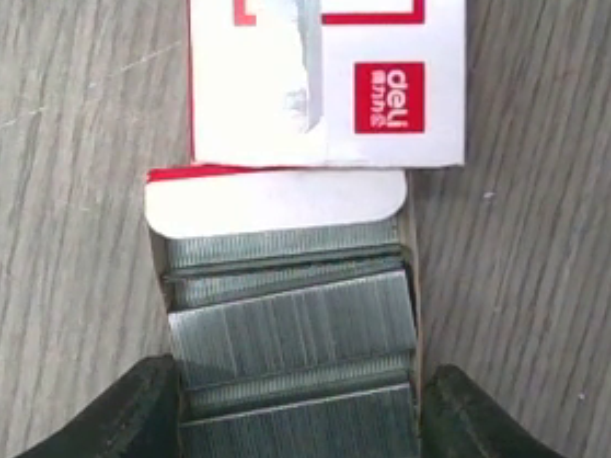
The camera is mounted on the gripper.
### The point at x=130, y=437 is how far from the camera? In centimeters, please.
In camera coordinates, the point at x=130, y=437 has a depth of 11.0 cm.

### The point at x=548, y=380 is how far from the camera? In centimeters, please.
In camera coordinates, the point at x=548, y=380 has a depth of 15.1 cm.

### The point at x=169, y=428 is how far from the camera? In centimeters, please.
In camera coordinates, the point at x=169, y=428 has a depth of 13.6 cm.

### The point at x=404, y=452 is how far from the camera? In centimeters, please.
In camera coordinates, the point at x=404, y=452 has a depth of 14.3 cm.

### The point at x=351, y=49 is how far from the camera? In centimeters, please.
In camera coordinates, the point at x=351, y=49 has a depth of 13.4 cm.

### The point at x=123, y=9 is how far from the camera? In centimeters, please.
In camera coordinates, the point at x=123, y=9 has a depth of 14.6 cm.

